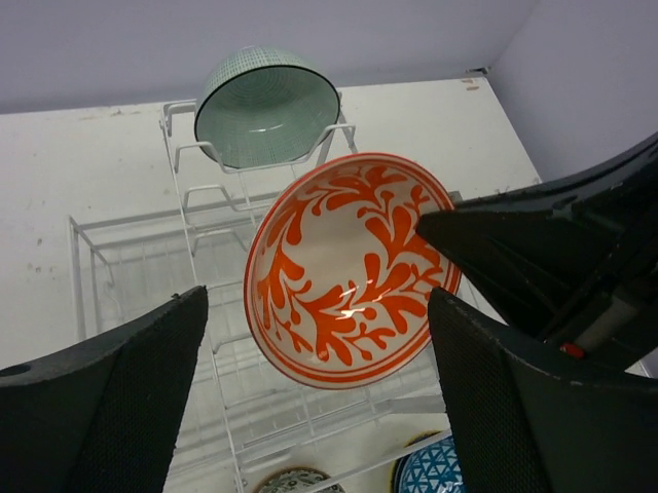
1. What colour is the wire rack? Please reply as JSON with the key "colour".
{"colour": "white"}
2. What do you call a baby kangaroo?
A joey
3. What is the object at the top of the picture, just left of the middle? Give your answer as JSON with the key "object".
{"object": "bowl"}
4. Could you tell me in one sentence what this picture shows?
A dark gripper is holding a white bowl with an orange-red leafy pattern above a white wire dish rack, with a pale green bowl behind it and other patterned dishes partly visible below.
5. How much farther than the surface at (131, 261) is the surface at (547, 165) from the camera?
Approx. 9.9 inches.
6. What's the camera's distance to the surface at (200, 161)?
Approx. 23.1 inches.
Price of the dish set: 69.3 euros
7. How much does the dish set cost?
69.3 euros
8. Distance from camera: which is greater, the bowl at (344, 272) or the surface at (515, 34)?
The surface at (515, 34).
